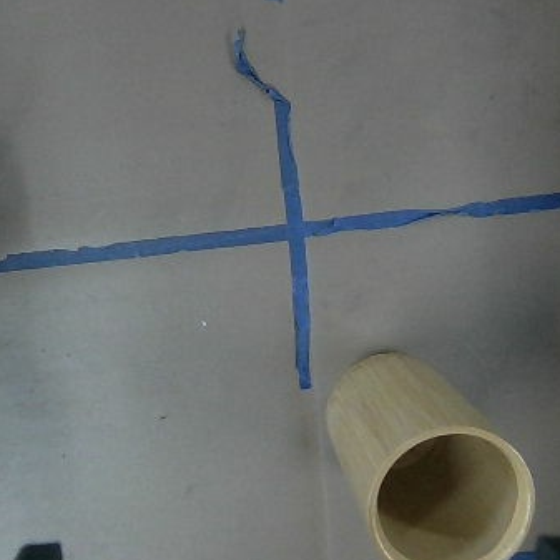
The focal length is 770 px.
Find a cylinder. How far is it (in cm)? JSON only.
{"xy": [442, 487], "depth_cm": 44.6}
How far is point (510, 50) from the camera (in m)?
0.451
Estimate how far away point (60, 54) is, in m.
0.440
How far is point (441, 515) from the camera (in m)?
0.423
